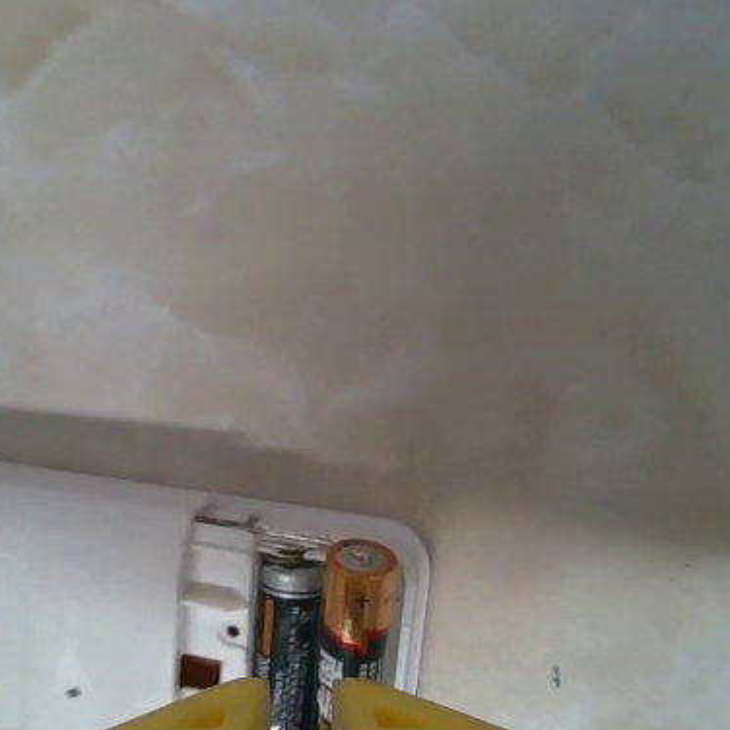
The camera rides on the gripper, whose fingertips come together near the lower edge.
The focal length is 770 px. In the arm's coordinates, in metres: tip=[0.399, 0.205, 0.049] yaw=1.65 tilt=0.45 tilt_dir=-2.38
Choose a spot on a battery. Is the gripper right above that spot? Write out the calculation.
Battery: at (364, 569)
Spot straight below the gripper: (338, 657)
Offset right in the image ≈ 0.004 m
Offset up in the image ≈ 0.014 m
Image right, in the arm's axes = (cos(yaw), sin(yaw)) = (cos(1.65), sin(1.65)) = (-0.079, 0.997)
Image up, in the arm's axes = (-sin(yaw), cos(yaw)) = (-0.997, -0.079)
Move = offset right × image right + offset up × image up = 0.004 × (-0.079, 0.997) + 0.014 × (-0.997, -0.079) = (-0.014, 0.003) m
Target = tip + move = (0.399, 0.205) + (-0.014, 0.003) = (0.385, 0.208) m
Length of the move = √((-0.014)² + 0.003²) = 0.014 m
Lined up (within 0.02 m)? 0.014 < 0.02, so yes
